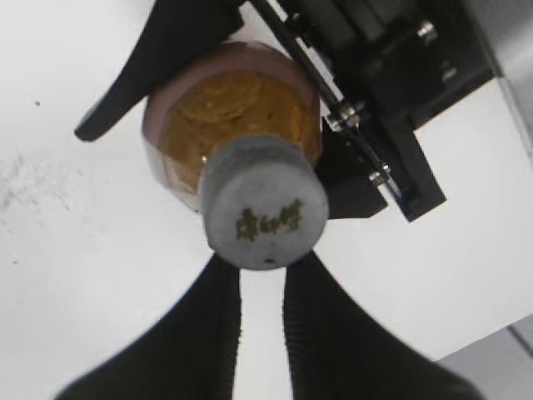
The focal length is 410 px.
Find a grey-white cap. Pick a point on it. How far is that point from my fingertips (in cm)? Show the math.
Where the fingertips would meet: pixel (265, 270), depth ≈ 12.1 cm
Grey-white cap: pixel (263, 212), depth ≈ 8.9 cm
Forward = object depth − fingertip depth = 8.9 − 12.1 = -3.2 cm
Right of the fingertips ≈ 0.0 cm
Down from the fingertips ≈ -1.9 cm
Straight-line distance = √(forward² + right² + down²) = √((-3.2)² + 0.0² + (-1.9)²) = 3.7 cm
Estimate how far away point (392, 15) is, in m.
0.109
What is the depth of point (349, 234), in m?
0.379
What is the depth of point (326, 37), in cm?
11.6
